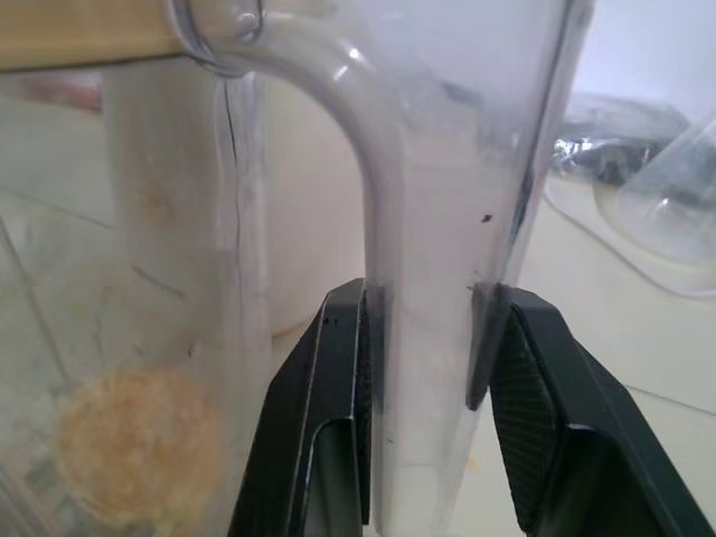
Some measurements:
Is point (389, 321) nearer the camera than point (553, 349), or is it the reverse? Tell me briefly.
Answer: point (553, 349)
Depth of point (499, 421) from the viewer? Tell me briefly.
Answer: Maybe 7.8 cm.
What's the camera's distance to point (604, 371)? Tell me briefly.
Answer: Maybe 7.5 cm.
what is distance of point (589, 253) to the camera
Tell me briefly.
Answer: Around 36.7 cm.
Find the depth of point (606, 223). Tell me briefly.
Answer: Depth: 39.7 cm.
